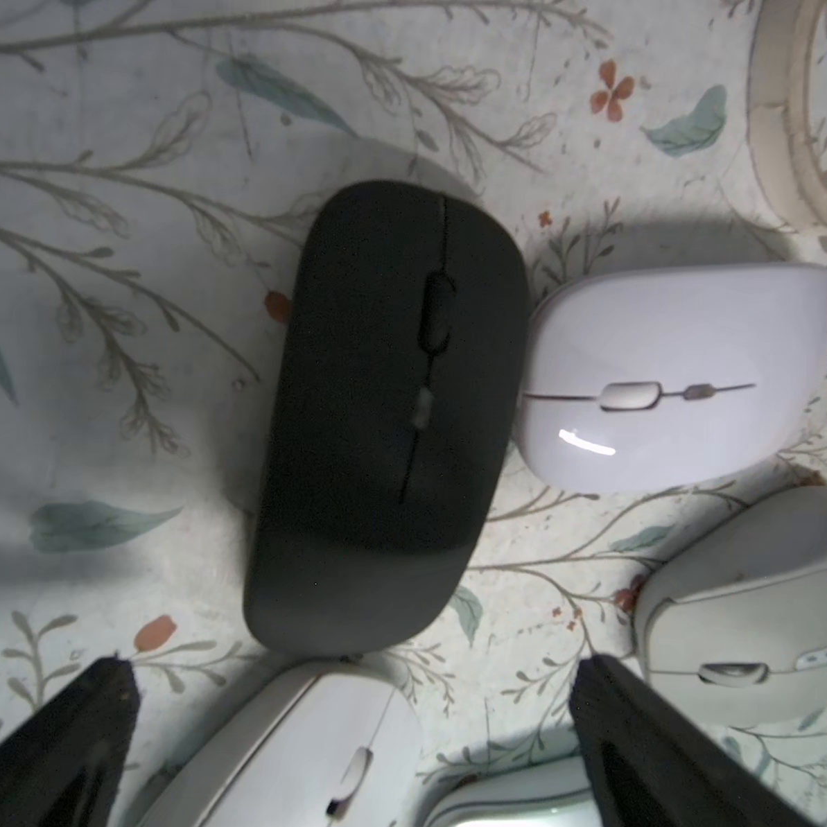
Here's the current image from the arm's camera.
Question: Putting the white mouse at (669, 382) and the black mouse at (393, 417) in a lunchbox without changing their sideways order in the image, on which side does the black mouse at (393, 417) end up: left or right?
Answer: left

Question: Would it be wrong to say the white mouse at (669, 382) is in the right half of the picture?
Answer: no

